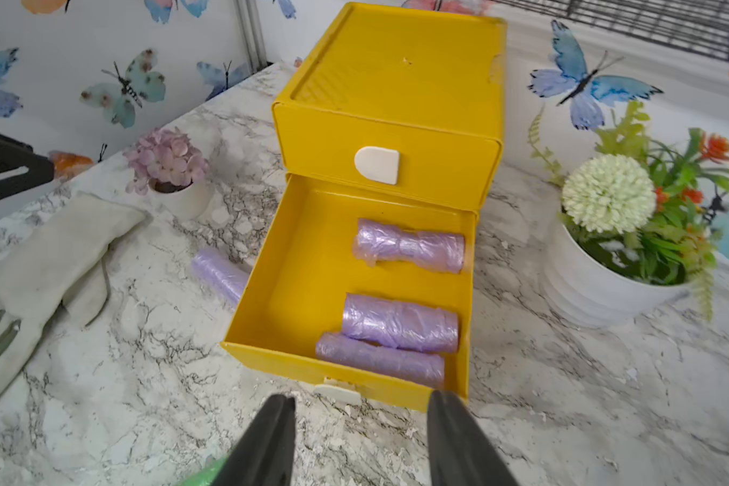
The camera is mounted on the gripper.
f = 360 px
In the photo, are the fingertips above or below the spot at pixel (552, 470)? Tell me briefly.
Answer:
In the photo, the fingertips are above the spot at pixel (552, 470).
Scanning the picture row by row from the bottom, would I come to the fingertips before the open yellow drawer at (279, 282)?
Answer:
Yes.
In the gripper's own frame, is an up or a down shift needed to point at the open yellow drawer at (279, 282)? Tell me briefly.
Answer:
It's down.
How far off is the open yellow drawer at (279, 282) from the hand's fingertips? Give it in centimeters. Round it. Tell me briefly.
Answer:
27 centimetres, roughly.
